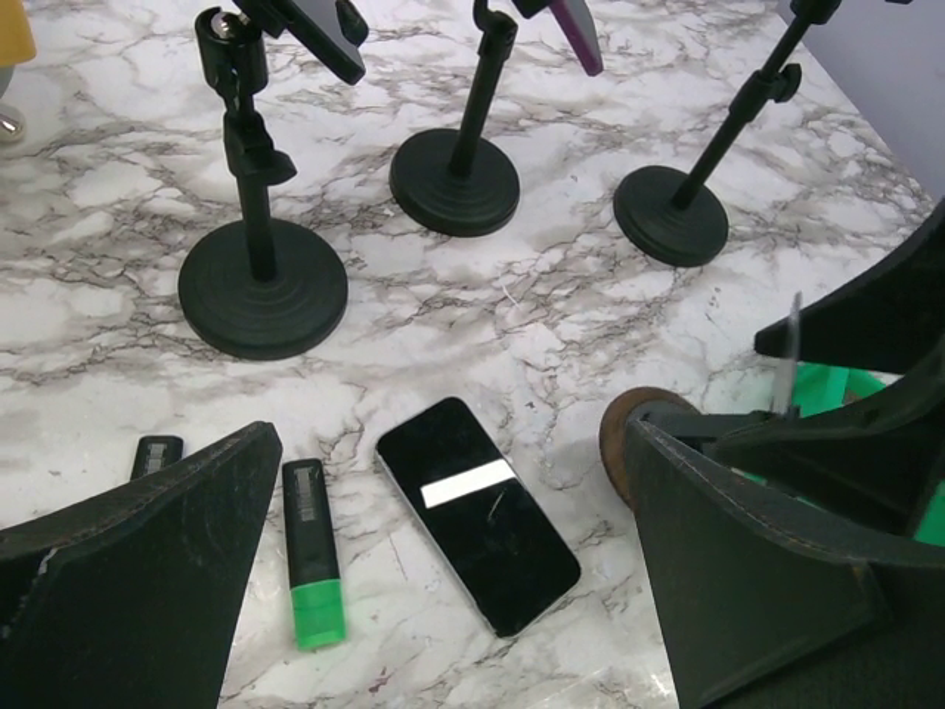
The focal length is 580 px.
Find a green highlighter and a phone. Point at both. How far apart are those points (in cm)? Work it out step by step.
Green highlighter: pixel (310, 532), depth ≈ 33.0 cm
Phone: pixel (513, 562), depth ≈ 35.6 cm
Offset in the image plane ≈ 12.0 cm
Depth offset = 35.6 - 33.0 = 2.6 cm
Distance = sqrt(offset in the image plane^2 + depth offset^2) = sqrt(12.0^2 + 2.6^2) = 12.3 cm
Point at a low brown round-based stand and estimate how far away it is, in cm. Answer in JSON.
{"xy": [635, 405], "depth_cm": 35.6}
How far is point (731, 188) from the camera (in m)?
0.594
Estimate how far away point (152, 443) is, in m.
0.335
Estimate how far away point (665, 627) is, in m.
0.118
